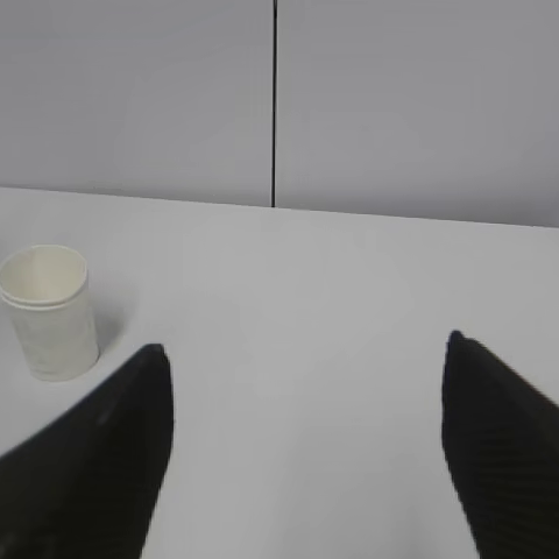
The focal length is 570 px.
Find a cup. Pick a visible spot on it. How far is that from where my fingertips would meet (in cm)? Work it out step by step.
Where the fingertips would meet: pixel (306, 378), depth ≈ 12.1 cm
Cup: pixel (48, 308), depth ≈ 41.3 cm
Forward = object depth - fingertip depth = 41.3 - 12.1 = 29.2 cm
Right of the fingertips ≈ -18.9 cm
Down from the fingertips ≈ 1.0 cm
Straight-line distance = sqrt(forward^2 + right^2 + down^2) = sqrt(29.2^2 + (-18.9)^2 + 1.0^2) = 34.8 cm
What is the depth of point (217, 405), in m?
0.447
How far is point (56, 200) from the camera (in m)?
0.699
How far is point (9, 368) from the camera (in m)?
0.467
